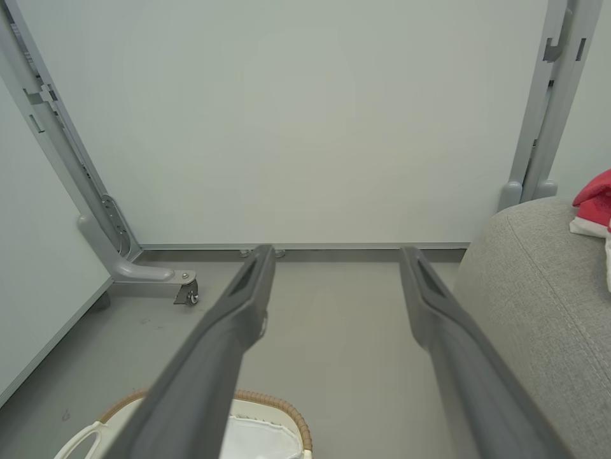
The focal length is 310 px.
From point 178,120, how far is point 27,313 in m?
0.470

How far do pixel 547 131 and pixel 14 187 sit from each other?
3.259 ft

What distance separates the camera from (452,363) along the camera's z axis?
0.219ft

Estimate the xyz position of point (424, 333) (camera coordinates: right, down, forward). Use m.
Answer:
(0.033, 0.029, 0.083)

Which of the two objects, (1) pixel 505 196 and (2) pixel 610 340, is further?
(1) pixel 505 196

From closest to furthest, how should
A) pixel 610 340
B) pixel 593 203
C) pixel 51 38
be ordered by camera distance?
1. pixel 610 340
2. pixel 593 203
3. pixel 51 38

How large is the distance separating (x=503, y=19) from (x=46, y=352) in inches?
40.79

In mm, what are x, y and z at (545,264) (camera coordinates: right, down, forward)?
(242, 36, 295)

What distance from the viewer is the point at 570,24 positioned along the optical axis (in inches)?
18.26

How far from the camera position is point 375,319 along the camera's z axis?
670mm

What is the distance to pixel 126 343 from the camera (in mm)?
719

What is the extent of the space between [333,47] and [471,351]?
0.594 m

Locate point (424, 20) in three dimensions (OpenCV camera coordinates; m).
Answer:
(0.199, -0.349, 0.498)

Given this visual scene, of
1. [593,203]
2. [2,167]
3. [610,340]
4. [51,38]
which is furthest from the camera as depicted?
[51,38]

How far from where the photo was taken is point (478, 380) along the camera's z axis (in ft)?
0.199

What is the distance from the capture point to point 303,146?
0.659 metres

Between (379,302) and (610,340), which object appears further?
(379,302)

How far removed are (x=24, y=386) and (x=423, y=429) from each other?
798mm

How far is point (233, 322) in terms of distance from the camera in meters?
0.080

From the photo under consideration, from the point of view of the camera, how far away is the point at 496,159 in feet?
1.966

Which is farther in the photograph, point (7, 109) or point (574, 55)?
point (7, 109)

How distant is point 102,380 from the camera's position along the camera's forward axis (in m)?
0.648
